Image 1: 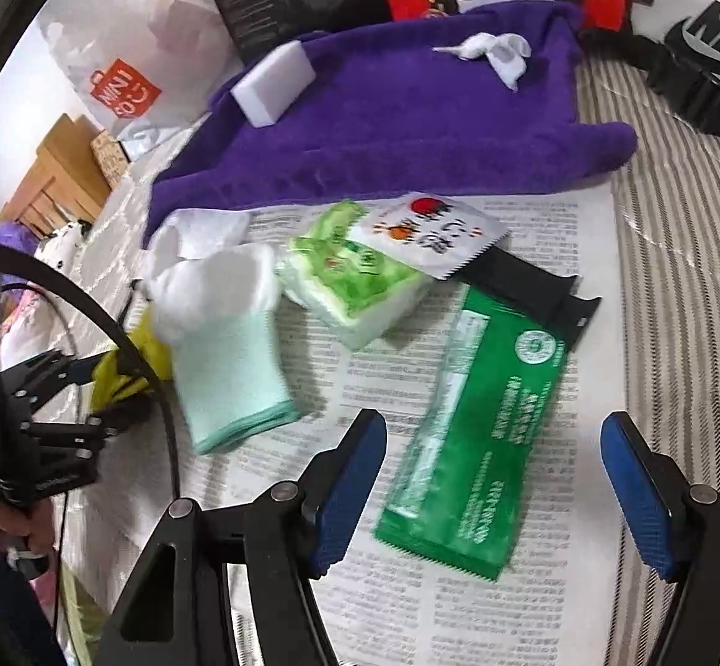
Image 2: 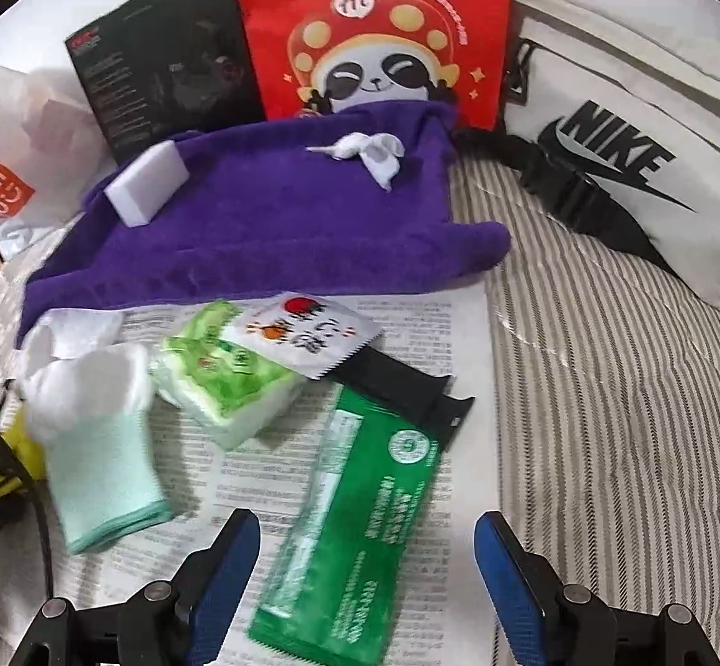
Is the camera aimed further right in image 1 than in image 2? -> no
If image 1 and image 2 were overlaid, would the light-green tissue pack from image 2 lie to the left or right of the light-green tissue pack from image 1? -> left
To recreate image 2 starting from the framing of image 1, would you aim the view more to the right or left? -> right
